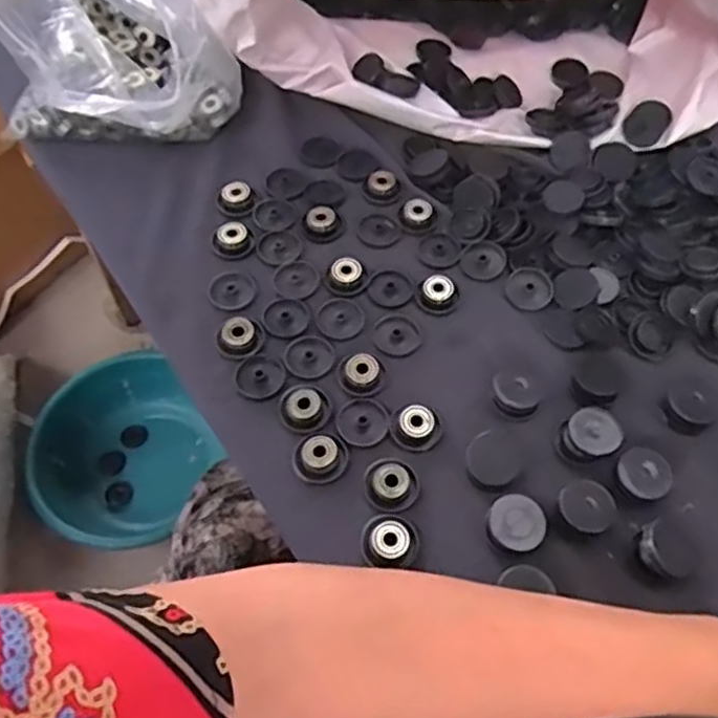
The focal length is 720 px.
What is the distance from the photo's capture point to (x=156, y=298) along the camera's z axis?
0.537 meters

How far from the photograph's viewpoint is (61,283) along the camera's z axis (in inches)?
43.45

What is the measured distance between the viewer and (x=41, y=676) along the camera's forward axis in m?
0.242

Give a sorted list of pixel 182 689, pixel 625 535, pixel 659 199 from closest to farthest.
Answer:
pixel 182 689
pixel 625 535
pixel 659 199

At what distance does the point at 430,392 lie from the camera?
0.485m

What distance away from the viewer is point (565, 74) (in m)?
0.659

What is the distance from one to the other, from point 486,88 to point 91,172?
35.3 centimetres

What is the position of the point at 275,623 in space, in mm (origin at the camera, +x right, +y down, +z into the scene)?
(-34, 109, 305)

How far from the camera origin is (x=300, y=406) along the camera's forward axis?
474mm

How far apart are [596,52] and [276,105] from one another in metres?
0.318

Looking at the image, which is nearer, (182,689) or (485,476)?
(182,689)

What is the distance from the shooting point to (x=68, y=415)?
0.965 m

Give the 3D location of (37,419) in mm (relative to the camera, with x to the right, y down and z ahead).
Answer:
(-419, 78, 955)

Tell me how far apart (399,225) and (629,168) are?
0.202 m

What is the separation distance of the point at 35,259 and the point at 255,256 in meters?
0.646

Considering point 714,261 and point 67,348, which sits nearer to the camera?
point 714,261

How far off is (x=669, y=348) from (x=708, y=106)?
24.6 cm

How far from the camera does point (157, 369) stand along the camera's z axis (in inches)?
39.38

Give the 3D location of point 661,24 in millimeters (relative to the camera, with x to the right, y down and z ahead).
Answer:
(288, -318, 658)

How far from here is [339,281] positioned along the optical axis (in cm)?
53.3

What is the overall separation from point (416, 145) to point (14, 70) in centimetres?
42.3

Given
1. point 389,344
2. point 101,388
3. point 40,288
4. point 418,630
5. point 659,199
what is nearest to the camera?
point 418,630

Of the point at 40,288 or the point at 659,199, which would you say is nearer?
the point at 659,199
